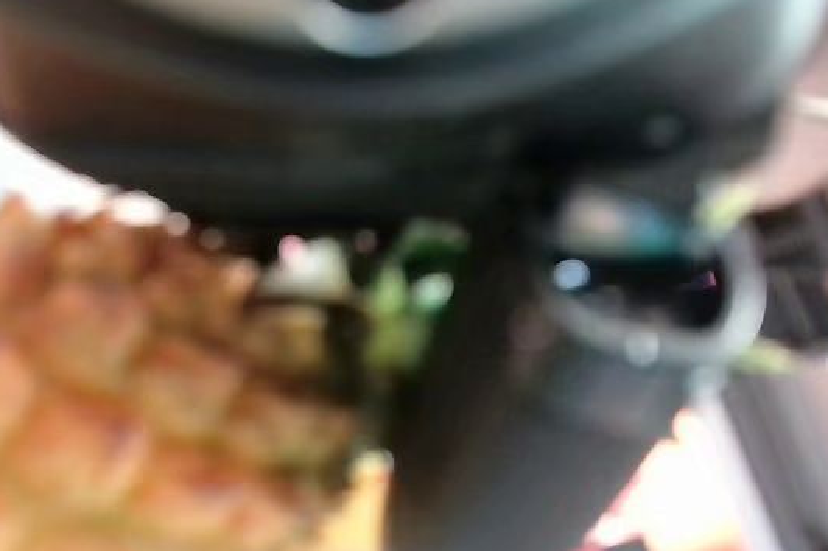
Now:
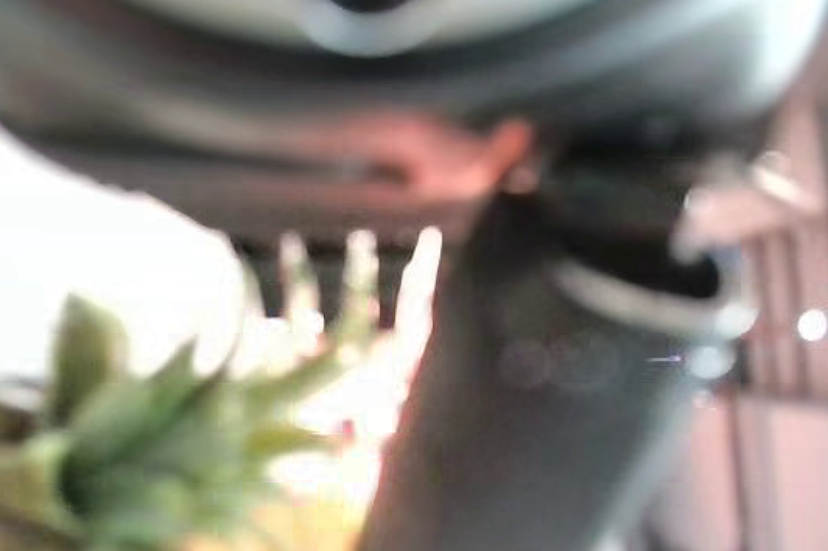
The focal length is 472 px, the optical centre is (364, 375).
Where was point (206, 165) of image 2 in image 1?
on the gripper
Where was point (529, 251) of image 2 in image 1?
on the gripper
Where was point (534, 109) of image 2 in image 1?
on the gripper
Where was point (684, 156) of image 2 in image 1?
on the gripper
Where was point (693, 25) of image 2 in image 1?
on the gripper
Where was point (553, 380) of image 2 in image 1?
moved
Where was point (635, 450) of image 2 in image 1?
on the gripper
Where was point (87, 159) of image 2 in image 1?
on the gripper
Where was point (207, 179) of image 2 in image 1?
on the gripper
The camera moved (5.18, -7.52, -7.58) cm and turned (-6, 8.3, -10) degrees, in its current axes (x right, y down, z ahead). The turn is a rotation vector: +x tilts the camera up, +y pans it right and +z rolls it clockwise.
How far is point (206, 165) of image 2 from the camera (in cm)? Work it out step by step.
Match in image 1: it moves with the camera, so can't triangulate
Depth by eye ≈ 5.6 cm
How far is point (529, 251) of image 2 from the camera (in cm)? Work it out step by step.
Match in image 1: it moves with the camera, so can't triangulate
Depth by eye ≈ 5.3 cm
